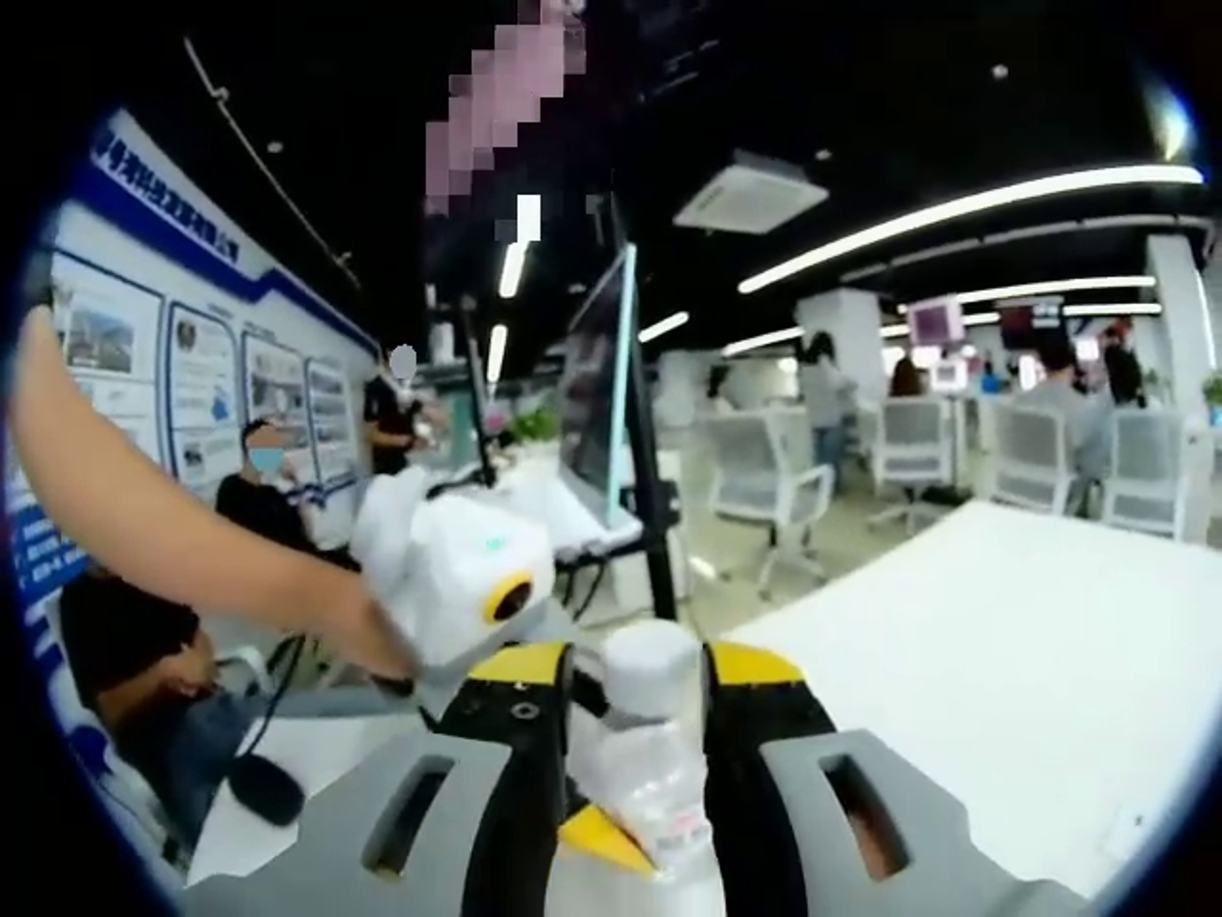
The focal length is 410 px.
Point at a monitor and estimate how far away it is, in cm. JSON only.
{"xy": [604, 469], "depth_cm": 35.0}
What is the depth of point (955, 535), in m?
0.494
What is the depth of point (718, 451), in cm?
196.0
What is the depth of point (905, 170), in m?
2.019
